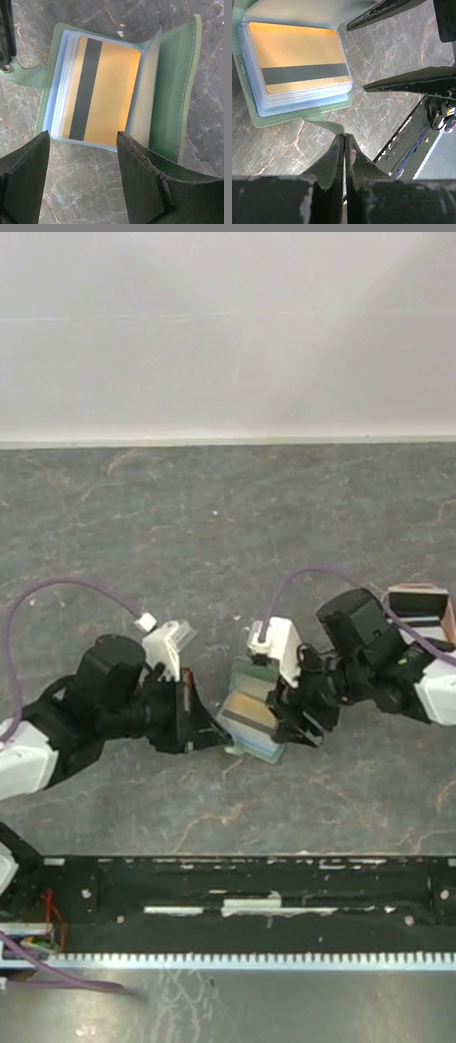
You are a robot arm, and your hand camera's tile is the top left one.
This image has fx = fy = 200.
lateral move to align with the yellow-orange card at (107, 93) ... Right by 21 mm.
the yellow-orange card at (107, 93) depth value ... 172 mm.
